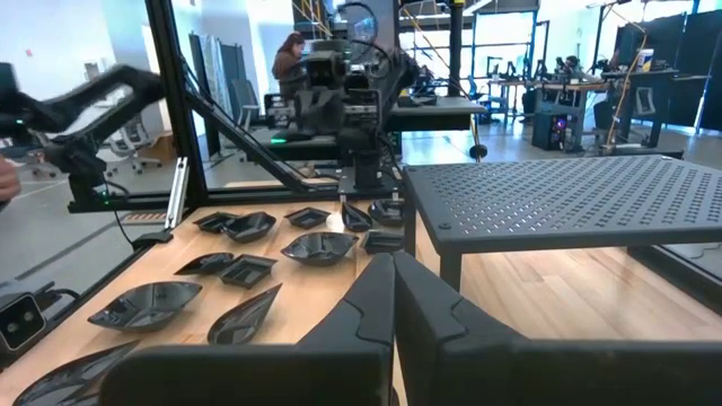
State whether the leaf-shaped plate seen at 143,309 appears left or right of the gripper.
left
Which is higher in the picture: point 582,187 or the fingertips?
Point 582,187.
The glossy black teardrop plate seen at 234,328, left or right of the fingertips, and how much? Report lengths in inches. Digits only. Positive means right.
-5.3
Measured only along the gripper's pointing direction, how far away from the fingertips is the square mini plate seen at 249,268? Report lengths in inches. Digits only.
13.0
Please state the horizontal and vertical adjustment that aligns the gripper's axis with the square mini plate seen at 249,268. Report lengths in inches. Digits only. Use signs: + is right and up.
(-6.1, -7.7)
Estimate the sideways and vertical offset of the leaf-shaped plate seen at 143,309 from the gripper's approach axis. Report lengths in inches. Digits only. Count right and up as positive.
(-9.6, -7.4)
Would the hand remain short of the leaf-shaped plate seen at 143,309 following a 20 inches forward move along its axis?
No.
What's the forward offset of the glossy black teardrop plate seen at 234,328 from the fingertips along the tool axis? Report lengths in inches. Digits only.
8.0
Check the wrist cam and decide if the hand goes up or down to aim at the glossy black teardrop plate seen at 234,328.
down
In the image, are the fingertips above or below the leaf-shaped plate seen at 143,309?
Above.
